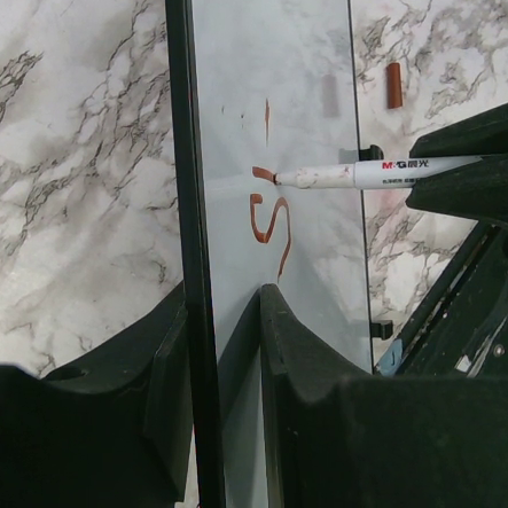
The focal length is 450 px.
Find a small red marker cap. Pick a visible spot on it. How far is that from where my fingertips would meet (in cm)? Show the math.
Where the fingertips would meet: at (226, 295), depth ≈ 14.9 cm
Small red marker cap: at (392, 85), depth ≈ 41.3 cm
Ahead = object depth - fingertip depth = 41.3 - 14.9 = 26.4 cm
Right of the fingertips ≈ 14.2 cm
Down from the fingertips ≈ -16.0 cm
Distance = √(ahead² + right² + down²) = √(26.4² + 14.2² + (-16.0)²) = 34.0 cm
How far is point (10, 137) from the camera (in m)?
0.312
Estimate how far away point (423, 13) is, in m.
0.432
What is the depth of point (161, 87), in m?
0.346
